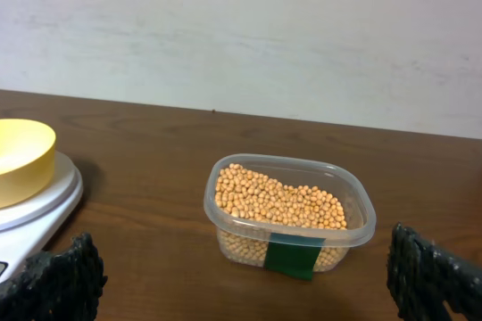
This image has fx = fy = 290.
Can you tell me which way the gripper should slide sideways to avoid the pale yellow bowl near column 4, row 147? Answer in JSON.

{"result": "right"}

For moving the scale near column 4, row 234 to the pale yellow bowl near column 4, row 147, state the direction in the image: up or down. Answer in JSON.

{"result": "up"}

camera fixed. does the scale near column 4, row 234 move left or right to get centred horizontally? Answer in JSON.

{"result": "right"}

